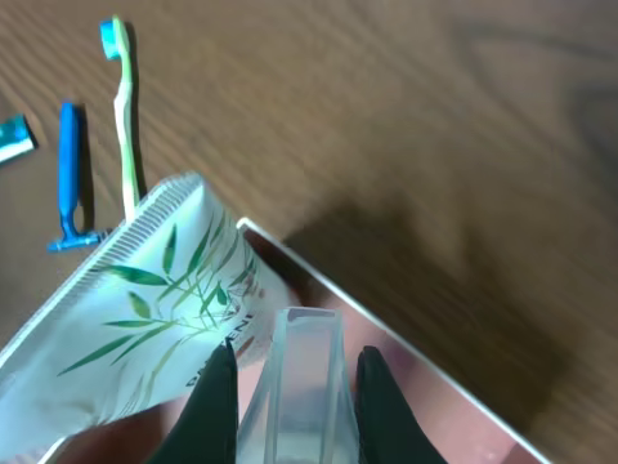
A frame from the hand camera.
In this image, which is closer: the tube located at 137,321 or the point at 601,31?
Looks like the tube located at 137,321.
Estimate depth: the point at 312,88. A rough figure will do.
It's 0.30m away.
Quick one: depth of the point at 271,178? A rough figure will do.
The camera is 0.29m from the point at 271,178.
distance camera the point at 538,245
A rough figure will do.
0.27m from the camera.
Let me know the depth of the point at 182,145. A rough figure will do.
Depth: 0.30m.
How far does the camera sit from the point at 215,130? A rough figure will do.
Maybe 0.30m.
